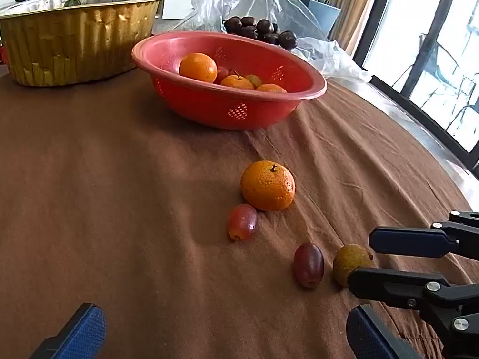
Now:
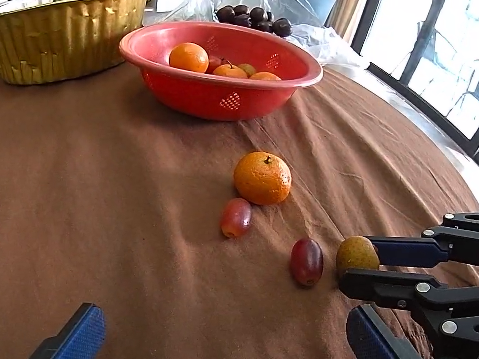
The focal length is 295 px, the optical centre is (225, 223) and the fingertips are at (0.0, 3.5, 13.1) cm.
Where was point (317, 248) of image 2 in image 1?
[318, 252]
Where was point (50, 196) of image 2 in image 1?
[62, 196]
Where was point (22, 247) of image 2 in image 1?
[34, 243]
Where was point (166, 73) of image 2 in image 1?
[176, 81]
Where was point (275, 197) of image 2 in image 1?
[280, 204]
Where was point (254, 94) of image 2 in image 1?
[260, 105]
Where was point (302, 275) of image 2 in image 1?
[304, 277]
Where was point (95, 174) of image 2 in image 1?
[107, 176]
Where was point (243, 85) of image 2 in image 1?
[250, 96]
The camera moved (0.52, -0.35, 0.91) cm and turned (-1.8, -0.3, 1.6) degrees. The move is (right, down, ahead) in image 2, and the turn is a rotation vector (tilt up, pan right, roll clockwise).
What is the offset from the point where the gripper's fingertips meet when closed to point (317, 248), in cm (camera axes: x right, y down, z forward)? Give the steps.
Match in image 1: (318, 252)
Lens distortion: small
With the camera's turn undone = (318, 252) rotated by (1.8, 0.3, -1.6) degrees = (320, 240)
Shift in y = 240 − 248 = -8 px, too small to triangulate
Depth by eye ≈ 16.1 cm
Right of the camera ≈ 5.2 cm
Down from the camera ≈ 1.4 cm
Offset = (right, down, depth) − fingertips = (5.2, 1.4, 16.1) − (0.0, 3.5, 13.1) = (5.2, -2.1, 3.0) cm
If I closed now, would that point be between the fingertips? no
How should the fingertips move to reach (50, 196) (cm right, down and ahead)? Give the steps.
Match in image 1: (62, 196)
Lens distortion: too large to triangulate
Depth by eye ≈ 17.0 cm
Right of the camera ≈ -11.6 cm
Down from the camera ≈ -1.8 cm
Offset = (right, down, depth) − fingertips = (-11.6, -1.8, 17.0) − (0.0, 3.5, 13.1) = (-11.6, -5.3, 3.9) cm
If I closed now, would that point be between the fingertips? no
